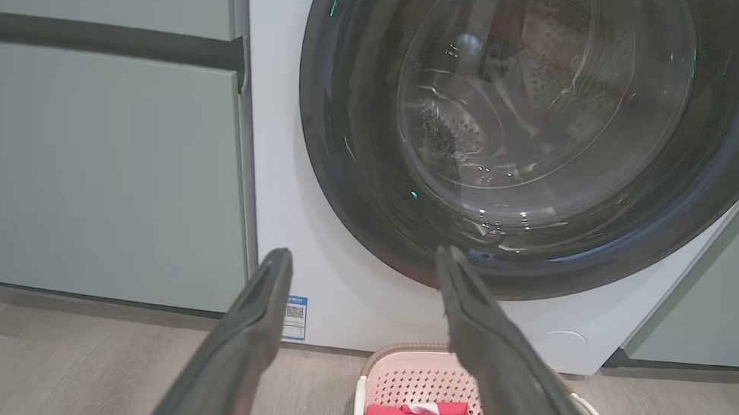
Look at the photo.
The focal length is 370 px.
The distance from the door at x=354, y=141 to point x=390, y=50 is 10 centimetres.
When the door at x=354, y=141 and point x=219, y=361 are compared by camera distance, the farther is the door at x=354, y=141.
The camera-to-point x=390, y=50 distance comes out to 37 centimetres.
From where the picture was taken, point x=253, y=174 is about 47 centimetres away.
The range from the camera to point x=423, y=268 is 48 centimetres.
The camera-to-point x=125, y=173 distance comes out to 47 centimetres.
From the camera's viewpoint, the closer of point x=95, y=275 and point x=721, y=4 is point x=721, y=4.
